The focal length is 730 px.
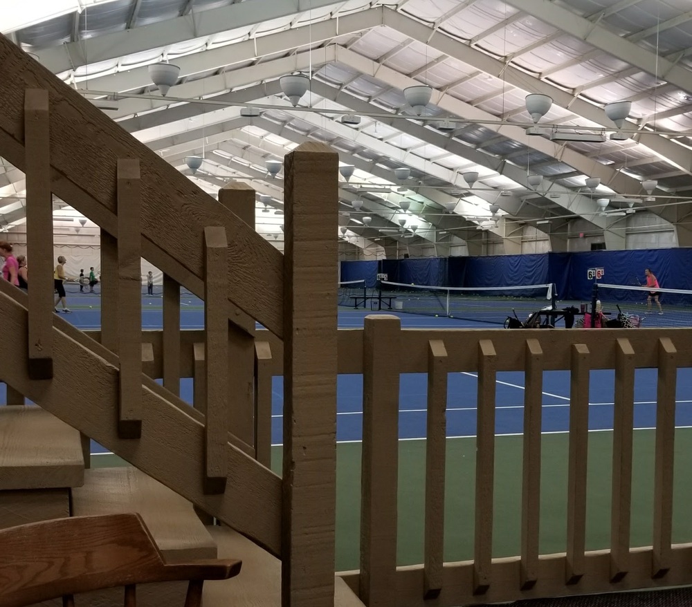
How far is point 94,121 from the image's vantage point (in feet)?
5.11

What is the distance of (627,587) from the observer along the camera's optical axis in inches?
109

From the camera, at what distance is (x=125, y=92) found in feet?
58.9

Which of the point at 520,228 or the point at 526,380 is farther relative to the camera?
the point at 520,228

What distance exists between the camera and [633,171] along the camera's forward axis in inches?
1026

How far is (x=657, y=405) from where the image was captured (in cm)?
275

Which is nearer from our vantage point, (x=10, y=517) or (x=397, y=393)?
(x=10, y=517)

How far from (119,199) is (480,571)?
1783 mm

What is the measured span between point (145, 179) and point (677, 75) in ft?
55.7

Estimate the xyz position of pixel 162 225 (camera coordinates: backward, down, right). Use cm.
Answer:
(-160, -17, -40)

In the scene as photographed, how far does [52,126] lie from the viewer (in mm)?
1528

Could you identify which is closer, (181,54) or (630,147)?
(181,54)

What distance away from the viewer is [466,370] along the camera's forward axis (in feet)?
8.46

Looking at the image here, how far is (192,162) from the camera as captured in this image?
2075 centimetres

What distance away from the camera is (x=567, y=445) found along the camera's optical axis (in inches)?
225

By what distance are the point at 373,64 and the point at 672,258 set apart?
39.5 ft

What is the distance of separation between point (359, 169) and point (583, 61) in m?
16.2

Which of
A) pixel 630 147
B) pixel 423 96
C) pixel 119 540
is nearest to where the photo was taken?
pixel 119 540

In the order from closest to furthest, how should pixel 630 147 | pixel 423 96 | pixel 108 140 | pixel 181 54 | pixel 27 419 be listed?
pixel 108 140 → pixel 27 419 → pixel 423 96 → pixel 181 54 → pixel 630 147

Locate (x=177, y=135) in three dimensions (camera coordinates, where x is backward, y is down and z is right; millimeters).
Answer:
(-27656, -6338, -6364)

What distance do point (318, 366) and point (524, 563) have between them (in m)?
1.38

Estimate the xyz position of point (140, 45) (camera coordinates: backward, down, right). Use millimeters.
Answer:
(-14148, -4994, -3965)

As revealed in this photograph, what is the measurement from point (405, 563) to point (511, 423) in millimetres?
3671
